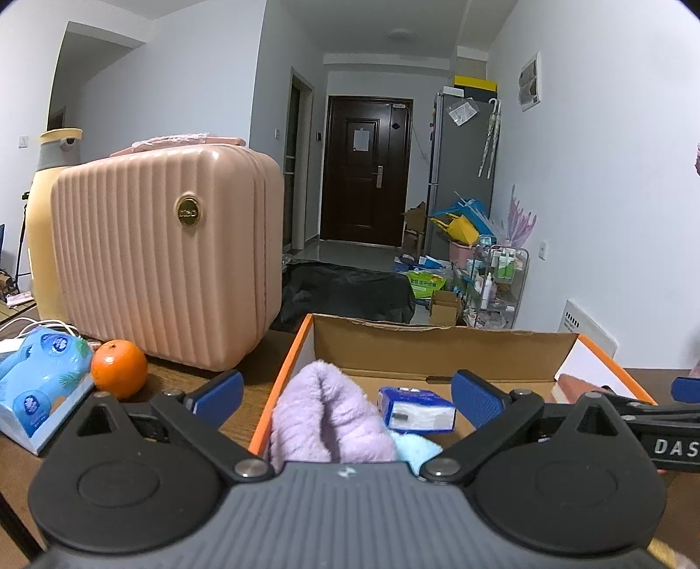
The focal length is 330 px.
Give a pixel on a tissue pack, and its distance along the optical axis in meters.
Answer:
(416, 407), 0.230 meters

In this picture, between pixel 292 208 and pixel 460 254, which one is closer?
pixel 460 254

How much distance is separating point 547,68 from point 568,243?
3.458 feet

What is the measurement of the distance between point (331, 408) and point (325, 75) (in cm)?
484.1

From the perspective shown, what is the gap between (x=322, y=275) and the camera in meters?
1.157

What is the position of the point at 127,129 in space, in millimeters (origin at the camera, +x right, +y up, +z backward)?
(-2167, 1599, -2378)

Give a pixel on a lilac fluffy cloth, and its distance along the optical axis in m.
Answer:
(328, 416), 0.176 m

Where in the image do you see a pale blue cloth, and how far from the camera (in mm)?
[416,451], 208 mm

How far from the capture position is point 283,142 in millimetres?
3017

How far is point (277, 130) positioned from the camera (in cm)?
279.7

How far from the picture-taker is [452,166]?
2.544m

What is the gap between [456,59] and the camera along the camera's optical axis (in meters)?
2.748

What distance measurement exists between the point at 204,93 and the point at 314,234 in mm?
2717

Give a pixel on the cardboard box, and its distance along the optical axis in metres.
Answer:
(438, 346), 0.341 metres

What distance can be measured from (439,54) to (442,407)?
445.0 centimetres

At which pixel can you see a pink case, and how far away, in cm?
(166, 263), 28.0 cm

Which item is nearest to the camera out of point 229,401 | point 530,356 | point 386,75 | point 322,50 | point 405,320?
point 229,401

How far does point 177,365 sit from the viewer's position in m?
0.340

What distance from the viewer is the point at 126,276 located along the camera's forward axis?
292mm

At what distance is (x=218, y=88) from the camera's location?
2.166 m

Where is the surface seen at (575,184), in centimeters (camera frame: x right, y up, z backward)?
(101.1, 48.1, -114.2)
